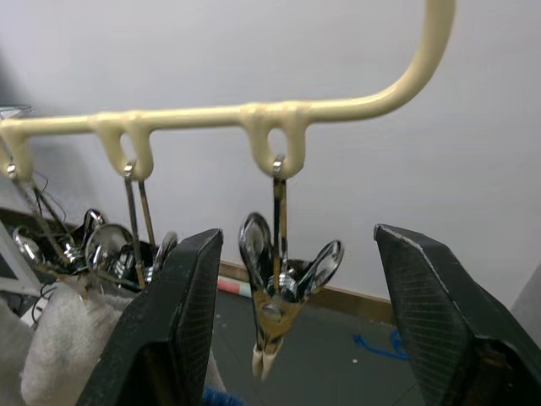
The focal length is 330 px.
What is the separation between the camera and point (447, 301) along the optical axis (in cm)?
6.5

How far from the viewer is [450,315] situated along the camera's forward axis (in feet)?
0.21

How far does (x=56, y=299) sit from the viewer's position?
16.2 centimetres

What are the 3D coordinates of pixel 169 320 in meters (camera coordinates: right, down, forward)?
(-0.019, 0.023, 0.063)

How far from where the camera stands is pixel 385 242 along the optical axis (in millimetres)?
100

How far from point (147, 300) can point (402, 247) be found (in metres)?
0.06

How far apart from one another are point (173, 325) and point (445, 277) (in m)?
0.06

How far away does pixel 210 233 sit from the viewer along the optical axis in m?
0.10

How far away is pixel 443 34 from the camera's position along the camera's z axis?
0.09 meters

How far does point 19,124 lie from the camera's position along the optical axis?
14.9 centimetres

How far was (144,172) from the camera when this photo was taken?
132 millimetres

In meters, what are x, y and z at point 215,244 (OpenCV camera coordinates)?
(-0.016, 0.013, 0.096)

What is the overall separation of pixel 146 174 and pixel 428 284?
10.8cm

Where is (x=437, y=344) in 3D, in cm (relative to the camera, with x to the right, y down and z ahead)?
(3.5, 3.0, 6.8)

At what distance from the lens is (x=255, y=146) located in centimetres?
11.6
